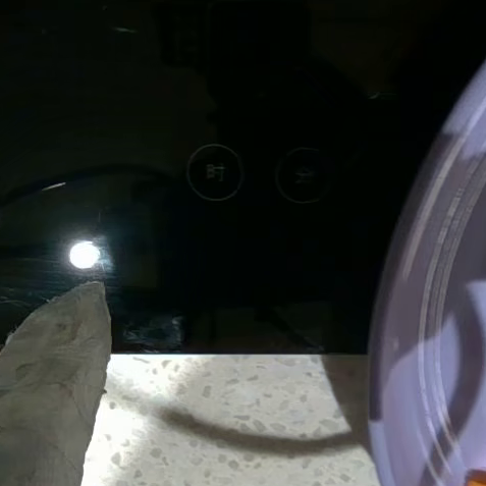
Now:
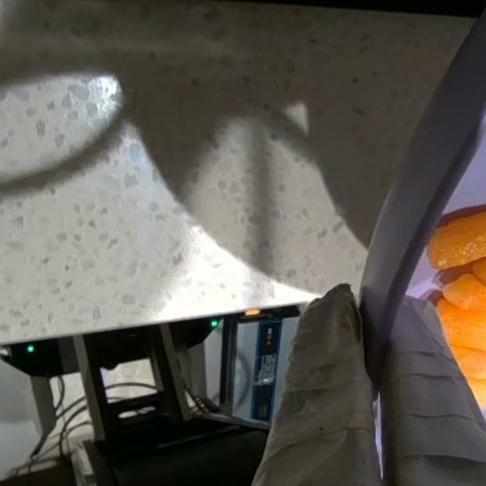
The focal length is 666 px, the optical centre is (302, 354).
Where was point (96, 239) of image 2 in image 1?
out of view
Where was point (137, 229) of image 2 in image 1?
out of view
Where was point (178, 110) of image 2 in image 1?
hidden
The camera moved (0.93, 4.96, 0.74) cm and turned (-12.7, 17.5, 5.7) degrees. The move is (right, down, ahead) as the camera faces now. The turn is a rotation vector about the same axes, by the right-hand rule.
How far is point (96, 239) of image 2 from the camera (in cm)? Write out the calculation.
In image 1: out of view, so can't triangulate
Estimated depth ≈ 19.9 cm
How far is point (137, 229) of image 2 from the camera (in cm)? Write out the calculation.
In image 1: out of view, so can't triangulate
Estimated depth ≈ 20.2 cm
